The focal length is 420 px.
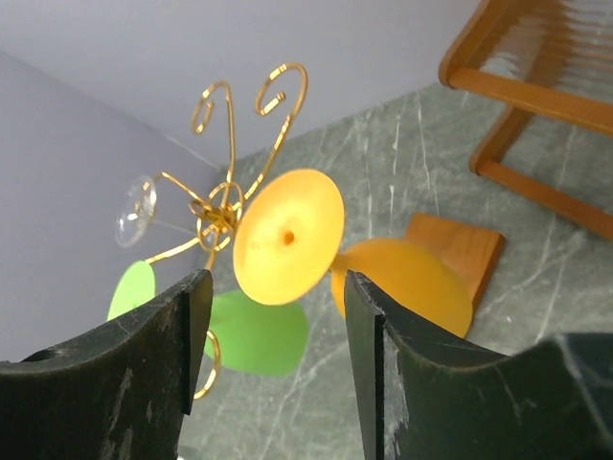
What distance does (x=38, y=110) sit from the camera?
2.490ft

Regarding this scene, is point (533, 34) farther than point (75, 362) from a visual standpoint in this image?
Yes

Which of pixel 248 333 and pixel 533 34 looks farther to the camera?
pixel 533 34

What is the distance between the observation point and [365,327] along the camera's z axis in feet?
0.35

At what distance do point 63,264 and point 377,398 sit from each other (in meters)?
0.82

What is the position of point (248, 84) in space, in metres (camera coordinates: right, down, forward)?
(-0.102, -0.255, 0.725)

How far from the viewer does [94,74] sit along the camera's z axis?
76.4cm

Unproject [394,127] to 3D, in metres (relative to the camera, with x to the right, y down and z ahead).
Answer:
(0.139, -0.162, 0.665)

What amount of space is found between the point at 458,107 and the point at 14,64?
0.78 meters

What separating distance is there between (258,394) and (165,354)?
0.63 metres

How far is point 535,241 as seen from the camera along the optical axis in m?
0.46

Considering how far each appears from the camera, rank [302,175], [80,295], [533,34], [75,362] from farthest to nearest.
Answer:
[80,295] > [533,34] > [302,175] > [75,362]

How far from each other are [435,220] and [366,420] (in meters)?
0.46

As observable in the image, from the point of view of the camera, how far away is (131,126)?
88.9 cm

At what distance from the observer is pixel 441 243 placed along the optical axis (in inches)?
20.50

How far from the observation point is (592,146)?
0.45m

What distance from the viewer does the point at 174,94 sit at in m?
0.79
